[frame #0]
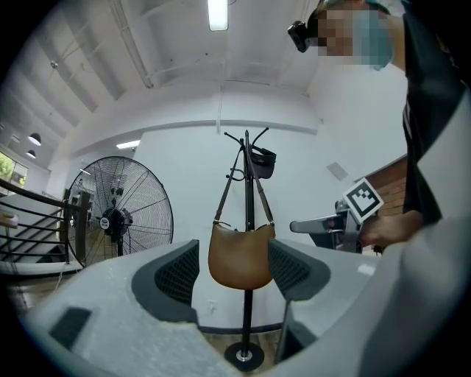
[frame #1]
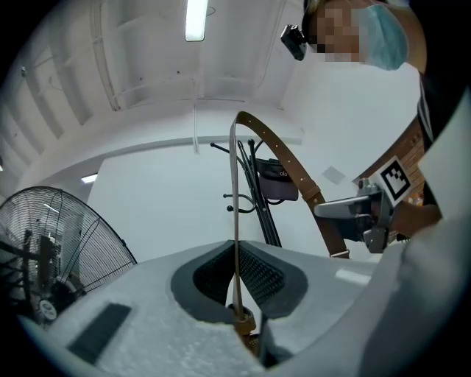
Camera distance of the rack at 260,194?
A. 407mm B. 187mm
A
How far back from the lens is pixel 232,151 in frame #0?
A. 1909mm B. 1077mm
B
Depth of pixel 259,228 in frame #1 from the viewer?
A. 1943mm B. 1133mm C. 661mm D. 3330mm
C
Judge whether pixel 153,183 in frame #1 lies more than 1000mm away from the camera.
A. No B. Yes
A
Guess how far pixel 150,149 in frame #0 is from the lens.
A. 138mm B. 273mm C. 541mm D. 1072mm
D
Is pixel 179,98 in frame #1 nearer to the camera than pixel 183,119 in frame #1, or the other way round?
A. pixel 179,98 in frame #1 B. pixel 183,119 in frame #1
B
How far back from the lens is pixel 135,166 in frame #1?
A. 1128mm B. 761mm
B
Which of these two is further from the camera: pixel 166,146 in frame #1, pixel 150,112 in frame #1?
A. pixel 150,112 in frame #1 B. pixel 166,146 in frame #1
A
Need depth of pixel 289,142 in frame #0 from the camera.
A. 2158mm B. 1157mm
B
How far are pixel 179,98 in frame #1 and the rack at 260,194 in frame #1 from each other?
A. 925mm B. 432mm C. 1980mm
C
